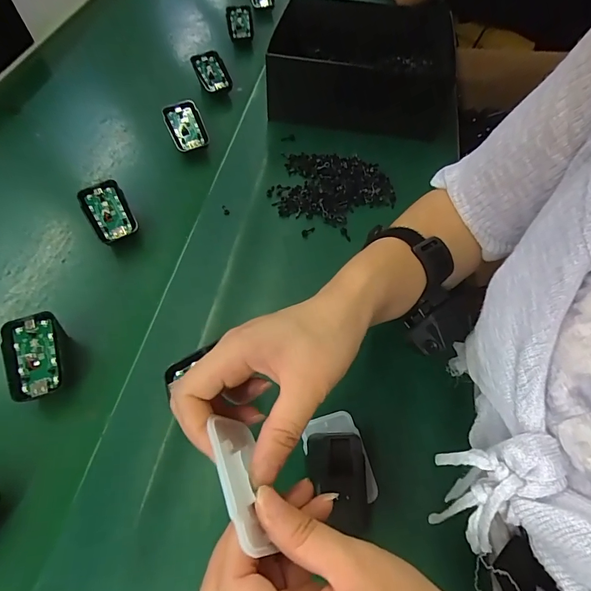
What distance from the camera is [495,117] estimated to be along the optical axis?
2.614ft

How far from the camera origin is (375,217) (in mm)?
445

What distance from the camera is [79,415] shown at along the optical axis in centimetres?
32.4

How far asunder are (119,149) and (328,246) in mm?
308

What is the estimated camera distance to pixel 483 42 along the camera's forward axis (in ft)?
2.65

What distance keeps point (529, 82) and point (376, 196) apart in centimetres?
65.1

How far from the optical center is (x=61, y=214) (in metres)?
1.33

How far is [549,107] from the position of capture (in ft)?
0.76

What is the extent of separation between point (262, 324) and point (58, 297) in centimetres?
28.0

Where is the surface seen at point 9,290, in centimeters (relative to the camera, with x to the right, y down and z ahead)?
(-28.3, -0.5, 38.5)

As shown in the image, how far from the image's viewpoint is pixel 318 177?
0.47 m

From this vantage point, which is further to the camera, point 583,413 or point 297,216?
point 297,216

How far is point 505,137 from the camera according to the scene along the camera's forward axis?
270 millimetres

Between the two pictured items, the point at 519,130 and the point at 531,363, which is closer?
the point at 531,363

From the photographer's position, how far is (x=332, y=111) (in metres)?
0.56

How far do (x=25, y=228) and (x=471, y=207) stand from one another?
1539mm

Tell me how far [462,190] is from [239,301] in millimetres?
223

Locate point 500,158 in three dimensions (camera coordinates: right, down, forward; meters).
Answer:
(0.144, -0.096, 0.273)

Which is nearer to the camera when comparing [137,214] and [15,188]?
[137,214]

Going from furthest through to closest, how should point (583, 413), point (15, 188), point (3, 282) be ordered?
point (15, 188)
point (3, 282)
point (583, 413)

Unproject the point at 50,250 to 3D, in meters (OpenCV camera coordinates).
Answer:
(-0.263, -0.048, 0.416)

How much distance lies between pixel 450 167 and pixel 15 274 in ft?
1.44

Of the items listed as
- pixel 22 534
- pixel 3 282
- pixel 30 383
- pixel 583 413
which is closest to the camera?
pixel 583 413
